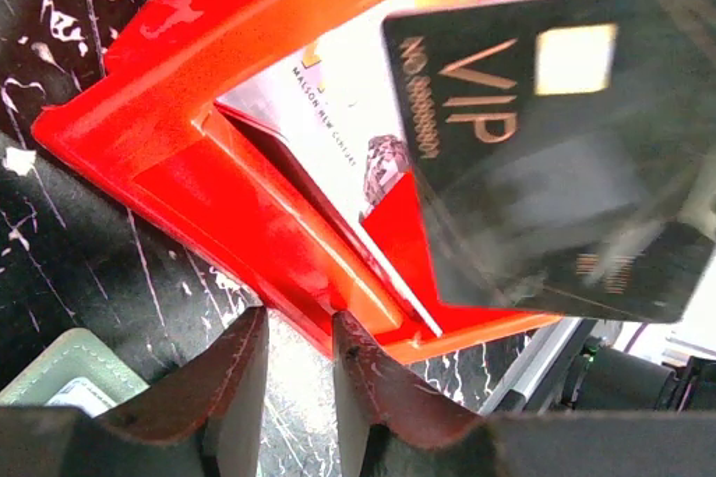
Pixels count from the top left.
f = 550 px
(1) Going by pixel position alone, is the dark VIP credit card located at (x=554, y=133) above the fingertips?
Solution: Yes
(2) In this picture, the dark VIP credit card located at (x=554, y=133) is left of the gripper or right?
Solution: Right
